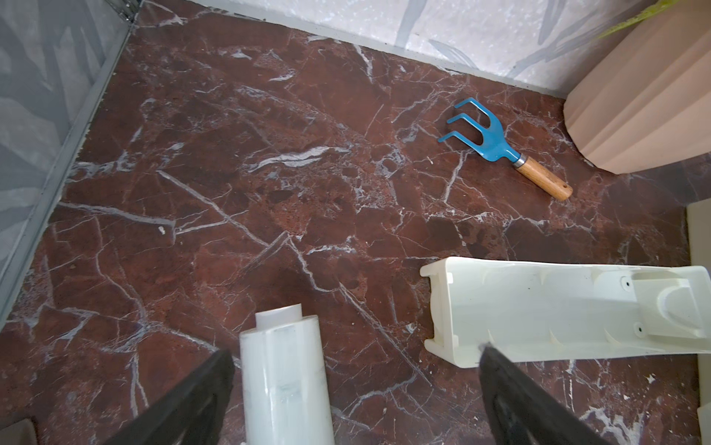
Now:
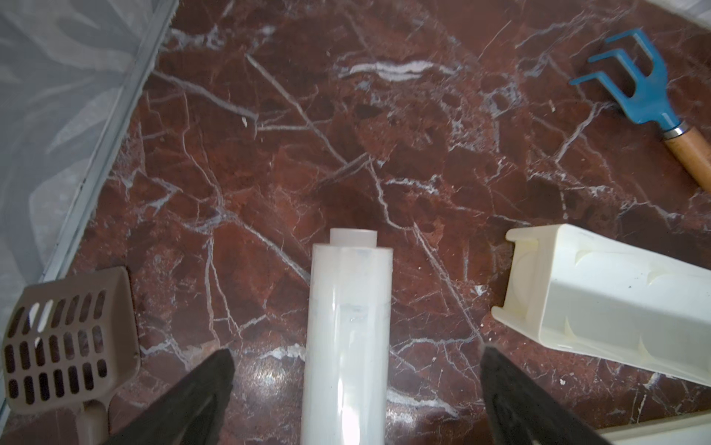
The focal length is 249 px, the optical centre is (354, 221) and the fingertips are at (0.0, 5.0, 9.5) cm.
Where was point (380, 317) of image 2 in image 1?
[314, 388]
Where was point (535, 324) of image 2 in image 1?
[450, 350]
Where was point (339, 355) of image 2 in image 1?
[279, 441]
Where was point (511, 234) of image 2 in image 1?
[423, 271]
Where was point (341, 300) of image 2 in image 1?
[274, 383]
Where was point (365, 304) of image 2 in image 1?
[297, 379]
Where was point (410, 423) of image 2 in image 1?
out of view
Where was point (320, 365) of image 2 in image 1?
out of view
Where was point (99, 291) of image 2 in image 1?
out of view
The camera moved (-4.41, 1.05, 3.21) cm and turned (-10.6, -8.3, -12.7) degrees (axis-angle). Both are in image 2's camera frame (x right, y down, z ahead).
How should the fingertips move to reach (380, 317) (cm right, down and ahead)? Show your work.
Match in image 1: (314, 388)
Lens distortion: small
Corrected for the turn = (314, 388) rotated by (10.6, 8.3, 12.7) degrees = (325, 318)
Disparity in x = 325 - 380 = -55 px
Pixels from centre = 325 - 354 = -29 px
Depth = (focal length * move right - pixels from centre * move ahead) / disparity = (249 * (-4.41) - (-29) * 3.21) / (-55) = (-1098.09 - (-93.09)) / (-55) = -1005 / (-55) = 18.3 cm
Right of the camera: about 1.9 cm
Down from the camera: about 6.7 cm
From the fingertips = (right, down, depth) - fingertips = (1.9, 6.7, 18.3) - (0.0, 5.0, 9.5) = (1.9, 1.7, 8.8) cm
Between the fingers? no
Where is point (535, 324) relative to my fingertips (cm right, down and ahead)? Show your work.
Match in image 1: (450, 350)
Lens distortion: small
Corrected for the turn = (450, 350) rotated by (10.6, 8.3, 12.7) degrees = (458, 323)
Disparity in x = 458 - 535 = -77 px
Pixels from centre = 458 - 354 = 104 px
Depth = (focal length * move right - pixels from centre * move ahead) / disparity = (249 * (-4.41) - 104 * 3.21) / (-77) = (-1098.09 - 333.84) / (-77) = -1431.93 / (-77) = 18.6 cm
Right of the camera: about 13.6 cm
Down from the camera: about 7.2 cm
From the fingertips = (right, down, depth) - fingertips = (13.6, 7.2, 18.6) - (0.0, 5.0, 9.5) = (13.6, 2.2, 9.1) cm
Between the fingers? no
